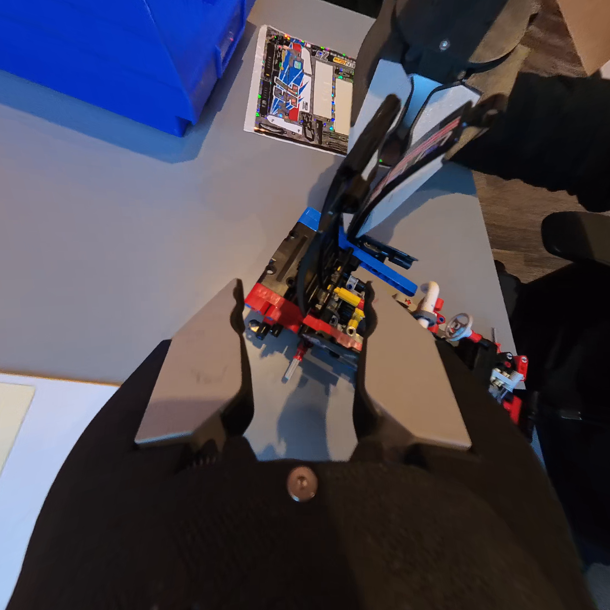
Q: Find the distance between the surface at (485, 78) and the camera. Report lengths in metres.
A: I'd estimate 0.146 metres.
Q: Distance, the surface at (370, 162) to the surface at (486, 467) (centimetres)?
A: I'd say 15.9 centimetres.
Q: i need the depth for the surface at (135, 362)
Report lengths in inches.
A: 7.0 inches, roughly.
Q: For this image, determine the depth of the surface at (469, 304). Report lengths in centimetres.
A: Approximately 26.4 centimetres.
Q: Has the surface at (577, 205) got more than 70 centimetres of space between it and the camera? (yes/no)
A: yes
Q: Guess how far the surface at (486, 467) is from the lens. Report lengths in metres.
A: 0.056 metres.
